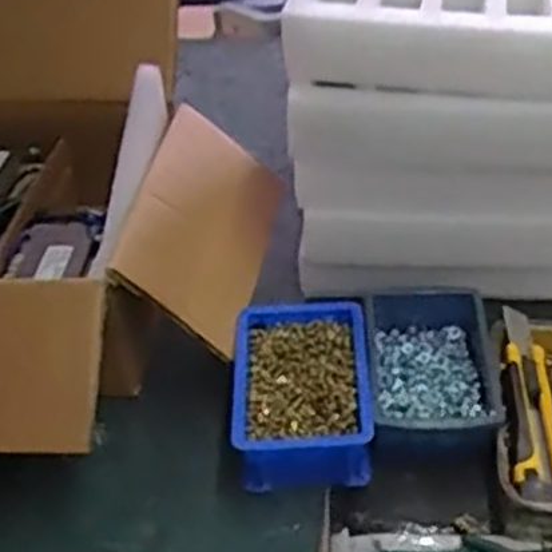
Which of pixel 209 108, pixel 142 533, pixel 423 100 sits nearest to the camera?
pixel 142 533

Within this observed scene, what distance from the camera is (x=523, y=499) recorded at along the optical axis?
23.54 inches

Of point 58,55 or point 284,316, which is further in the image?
point 58,55

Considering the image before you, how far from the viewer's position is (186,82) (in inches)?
43.58

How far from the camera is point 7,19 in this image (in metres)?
0.855

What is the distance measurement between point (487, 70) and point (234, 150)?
28.2 cm

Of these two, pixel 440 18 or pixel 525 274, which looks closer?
pixel 440 18

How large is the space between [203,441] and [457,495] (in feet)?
0.629

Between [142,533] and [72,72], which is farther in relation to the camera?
[72,72]

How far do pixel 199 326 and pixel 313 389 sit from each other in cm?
9.6

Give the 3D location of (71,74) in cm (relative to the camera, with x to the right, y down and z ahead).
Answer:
(-22.3, -22.1, 103.3)

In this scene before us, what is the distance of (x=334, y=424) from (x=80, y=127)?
0.386 metres

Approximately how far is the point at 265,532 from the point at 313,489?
0.047m

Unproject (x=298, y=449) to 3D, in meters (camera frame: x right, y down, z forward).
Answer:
(0.016, 0.119, 0.631)

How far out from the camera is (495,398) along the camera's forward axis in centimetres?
67.1

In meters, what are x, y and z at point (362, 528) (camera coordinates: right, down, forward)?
(0.060, 0.175, 0.631)

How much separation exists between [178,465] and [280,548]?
0.345 ft

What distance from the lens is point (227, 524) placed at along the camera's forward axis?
0.643 metres

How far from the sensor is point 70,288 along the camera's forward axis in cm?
66.0

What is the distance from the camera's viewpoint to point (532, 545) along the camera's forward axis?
60.5cm

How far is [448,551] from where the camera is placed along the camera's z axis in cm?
61.0

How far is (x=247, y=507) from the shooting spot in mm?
655

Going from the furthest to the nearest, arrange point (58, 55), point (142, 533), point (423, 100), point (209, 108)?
1. point (209, 108)
2. point (58, 55)
3. point (423, 100)
4. point (142, 533)
